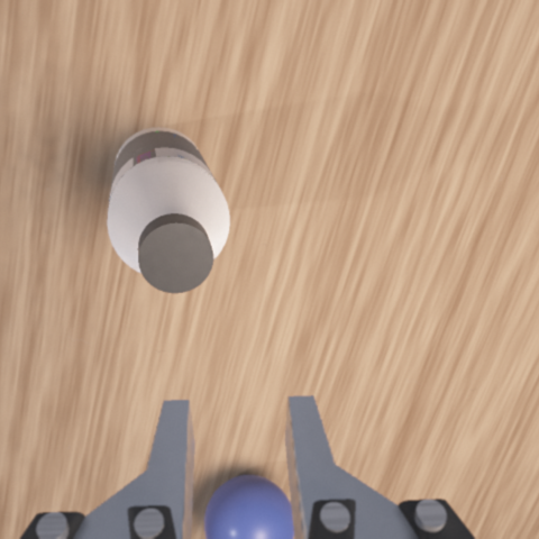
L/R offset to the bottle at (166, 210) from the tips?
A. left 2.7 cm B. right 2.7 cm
A
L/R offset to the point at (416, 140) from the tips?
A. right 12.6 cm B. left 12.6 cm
A
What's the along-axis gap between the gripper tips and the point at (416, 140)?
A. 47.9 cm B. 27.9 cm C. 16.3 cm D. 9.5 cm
B
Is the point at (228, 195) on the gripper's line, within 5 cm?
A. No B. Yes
A
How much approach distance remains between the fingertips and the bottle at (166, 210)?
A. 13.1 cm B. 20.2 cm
A
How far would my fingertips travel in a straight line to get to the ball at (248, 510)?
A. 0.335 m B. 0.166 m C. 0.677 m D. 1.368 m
A
